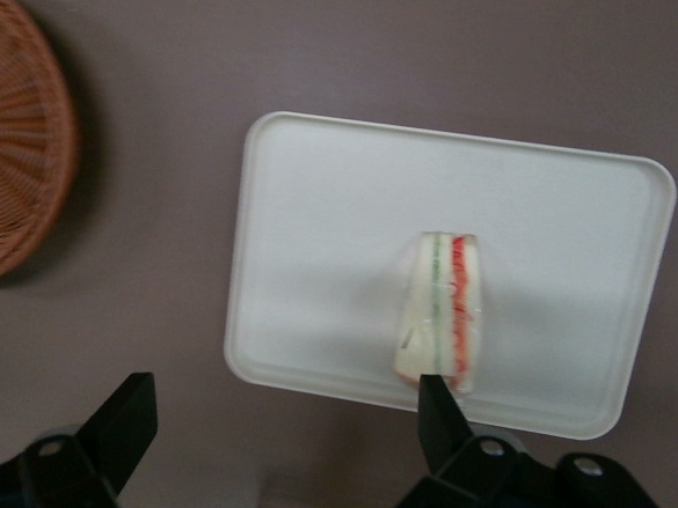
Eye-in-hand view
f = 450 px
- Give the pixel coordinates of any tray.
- (322,242)
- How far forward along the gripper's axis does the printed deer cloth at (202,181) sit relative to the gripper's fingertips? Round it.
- Not visible.
